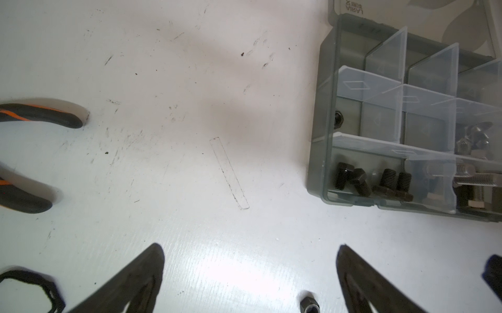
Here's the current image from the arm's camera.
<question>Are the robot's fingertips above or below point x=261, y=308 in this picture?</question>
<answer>Above</answer>
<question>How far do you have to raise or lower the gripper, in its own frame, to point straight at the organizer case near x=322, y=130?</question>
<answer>Up 23 mm</answer>
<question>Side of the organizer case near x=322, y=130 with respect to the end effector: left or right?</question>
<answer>Right</answer>
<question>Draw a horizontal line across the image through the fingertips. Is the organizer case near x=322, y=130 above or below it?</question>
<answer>Above</answer>
